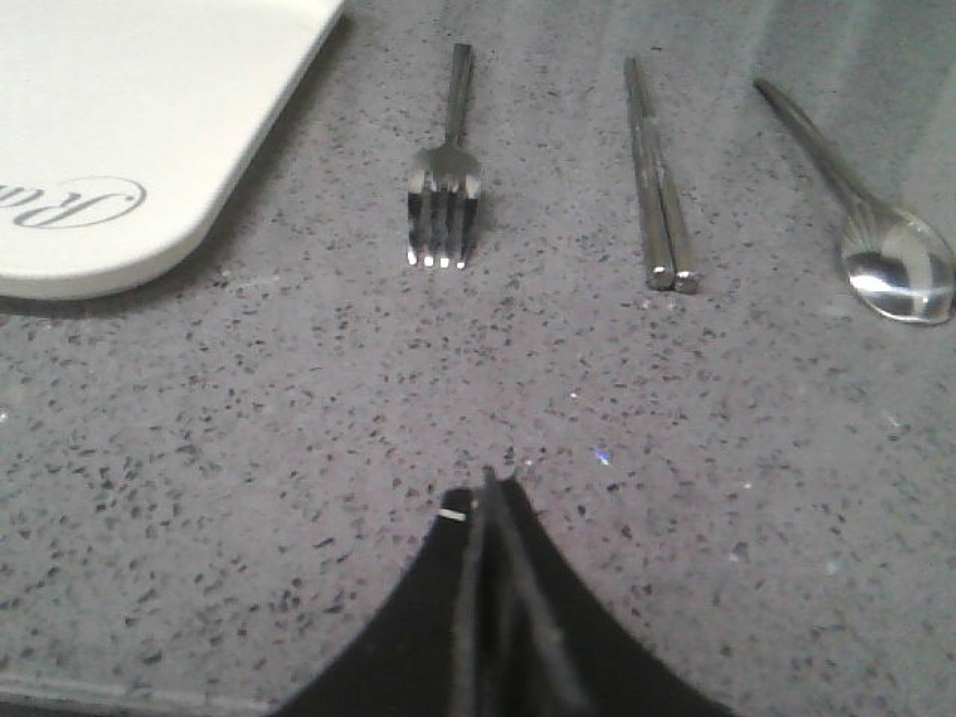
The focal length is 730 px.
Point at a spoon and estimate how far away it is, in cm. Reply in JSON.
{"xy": [898, 262], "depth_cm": 23.8}
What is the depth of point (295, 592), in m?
0.14
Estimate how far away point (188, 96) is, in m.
0.29
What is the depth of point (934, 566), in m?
0.15
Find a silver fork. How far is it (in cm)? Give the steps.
Location: (445, 172)
Edges: (414, 156), (472, 156)
Size in pixels = 472 - 414 = 58 px
Real size ~ 1.9 cm
Distance = focal length * real size / size in pixels = 730 * 1.9 / 58 = 23.9 cm
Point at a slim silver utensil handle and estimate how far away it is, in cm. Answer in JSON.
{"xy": [463, 51], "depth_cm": 35.1}
